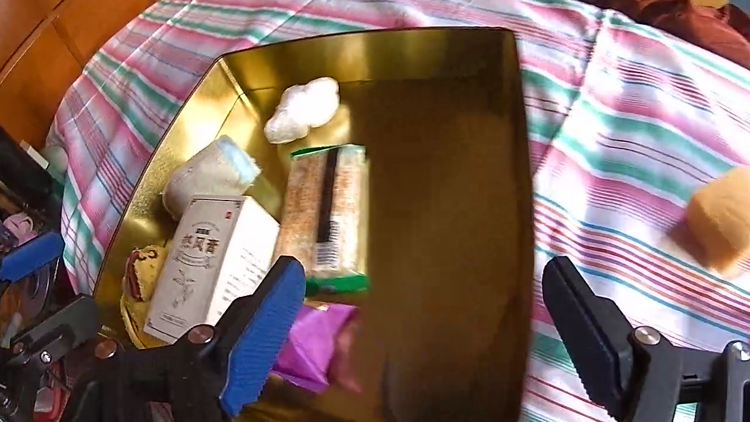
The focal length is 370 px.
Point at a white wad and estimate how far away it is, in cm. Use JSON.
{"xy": [303, 114], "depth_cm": 27.0}
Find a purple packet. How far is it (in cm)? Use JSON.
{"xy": [314, 346], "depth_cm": 16.3}
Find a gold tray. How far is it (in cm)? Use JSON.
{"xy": [461, 397], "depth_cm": 16.5}
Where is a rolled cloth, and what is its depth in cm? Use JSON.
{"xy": [211, 172], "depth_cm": 23.1}
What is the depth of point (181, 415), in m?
0.044
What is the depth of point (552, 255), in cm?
20.7
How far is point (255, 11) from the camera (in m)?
0.458
